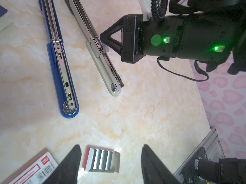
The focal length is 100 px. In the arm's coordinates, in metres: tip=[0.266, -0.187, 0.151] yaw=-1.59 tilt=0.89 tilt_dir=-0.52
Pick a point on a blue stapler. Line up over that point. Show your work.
Blue stapler: at (62, 70)
Going straight down, the gripper lands at: (72, 136)
Gap right in the image: about -0.036 m
Gap up in the image: about 0.115 m
Image right, in the arm's axes = (cos(yaw), sin(yaw)) = (cos(-1.59), sin(-1.59)) = (-0.019, -1.000)
Image up, in the arm's axes = (-sin(yaw), cos(yaw)) = (1.000, -0.019)
Move = gap right * image right + gap up * image up = -0.036 * (-0.019, -1.000) + 0.115 * (1.000, -0.019) = (0.116, 0.034) m
New position = tip + move = (0.266, -0.187) + (0.116, 0.034) = (0.382, -0.153) m
Distance to move = sqrt(0.116^2 + 0.034^2) = 0.121 m
Lined up to begin with (within 0.02 m)? 0.121 >= 0.02, so no
